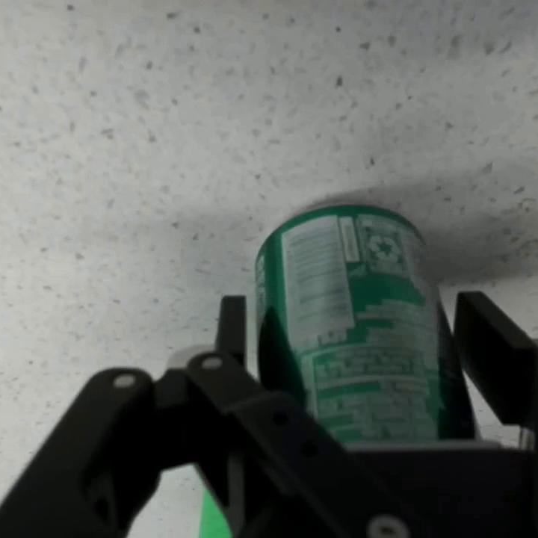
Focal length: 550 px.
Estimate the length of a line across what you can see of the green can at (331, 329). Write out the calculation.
Actual span ≈ 5.1 cm
Opposite edges: (257, 338), (442, 317)
Apparent span = √((442 − 257)² + (338 − 317)²) = 186 px
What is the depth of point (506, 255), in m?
0.198
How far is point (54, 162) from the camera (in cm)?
15.9
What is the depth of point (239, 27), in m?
0.134
